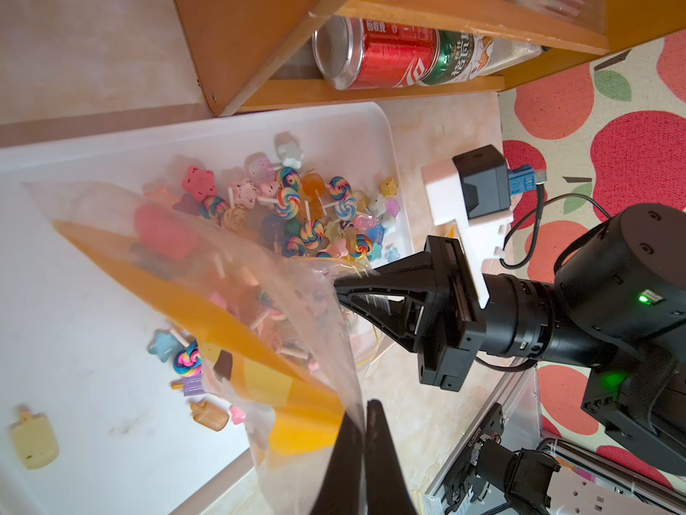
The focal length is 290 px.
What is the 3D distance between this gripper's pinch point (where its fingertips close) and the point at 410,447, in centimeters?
40.1

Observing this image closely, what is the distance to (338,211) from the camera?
296 mm

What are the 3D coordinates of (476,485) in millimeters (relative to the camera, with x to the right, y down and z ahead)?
(254, 403, 540)

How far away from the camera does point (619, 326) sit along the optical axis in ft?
0.527

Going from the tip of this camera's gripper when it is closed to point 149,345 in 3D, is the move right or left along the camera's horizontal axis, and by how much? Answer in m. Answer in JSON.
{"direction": "left", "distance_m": 0.145}

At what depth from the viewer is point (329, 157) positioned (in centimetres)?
29.8

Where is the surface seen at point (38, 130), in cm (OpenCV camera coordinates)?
(-18.1, -7.2, 18.0)

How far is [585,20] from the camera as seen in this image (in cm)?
30.9

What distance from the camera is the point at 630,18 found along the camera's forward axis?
33.9 centimetres

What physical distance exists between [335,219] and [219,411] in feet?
0.626

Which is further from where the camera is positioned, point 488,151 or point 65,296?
point 65,296

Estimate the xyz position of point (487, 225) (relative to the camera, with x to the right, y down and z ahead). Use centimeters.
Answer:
(9.0, -1.8, 17.3)

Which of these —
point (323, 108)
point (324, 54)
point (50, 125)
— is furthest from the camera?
point (323, 108)

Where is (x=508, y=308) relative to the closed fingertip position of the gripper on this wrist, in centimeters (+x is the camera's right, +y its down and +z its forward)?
(11.0, -1.6, 9.8)

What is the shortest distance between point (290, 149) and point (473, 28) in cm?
16.4

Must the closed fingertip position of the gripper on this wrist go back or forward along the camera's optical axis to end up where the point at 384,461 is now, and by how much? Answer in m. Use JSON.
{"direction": "back", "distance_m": 0.027}

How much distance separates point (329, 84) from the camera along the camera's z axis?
0.259m

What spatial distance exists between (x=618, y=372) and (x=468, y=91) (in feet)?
1.256

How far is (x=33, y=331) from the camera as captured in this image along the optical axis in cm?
18.3

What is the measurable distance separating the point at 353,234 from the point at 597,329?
21.2 cm

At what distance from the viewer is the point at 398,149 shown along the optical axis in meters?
0.364

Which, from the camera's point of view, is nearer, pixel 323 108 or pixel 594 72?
pixel 323 108

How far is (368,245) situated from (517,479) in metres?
0.453

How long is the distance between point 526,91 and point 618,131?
0.555ft

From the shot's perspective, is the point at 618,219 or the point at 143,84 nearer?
the point at 618,219

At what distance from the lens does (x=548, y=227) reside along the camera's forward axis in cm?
58.8

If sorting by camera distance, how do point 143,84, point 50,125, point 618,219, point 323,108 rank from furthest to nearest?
point 323,108, point 143,84, point 50,125, point 618,219
